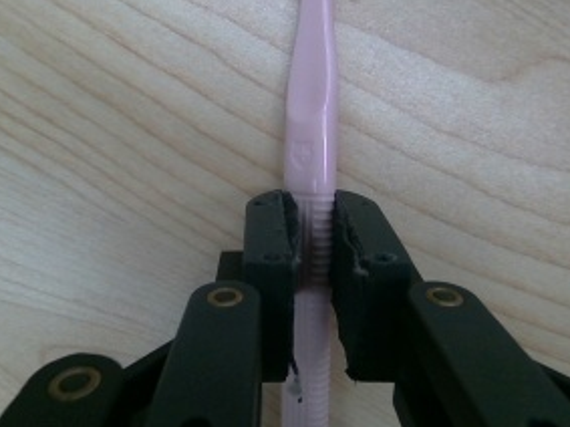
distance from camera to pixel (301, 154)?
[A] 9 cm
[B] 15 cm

A

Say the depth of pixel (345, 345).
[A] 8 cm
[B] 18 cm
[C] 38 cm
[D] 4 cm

A

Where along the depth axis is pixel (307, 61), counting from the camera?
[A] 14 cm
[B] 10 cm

B

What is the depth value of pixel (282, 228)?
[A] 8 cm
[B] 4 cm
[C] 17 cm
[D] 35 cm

A

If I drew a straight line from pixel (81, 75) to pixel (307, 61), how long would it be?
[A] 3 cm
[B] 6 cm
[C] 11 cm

B

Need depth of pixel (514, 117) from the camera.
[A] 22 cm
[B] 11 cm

B

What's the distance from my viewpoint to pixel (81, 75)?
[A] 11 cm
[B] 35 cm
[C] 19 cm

A

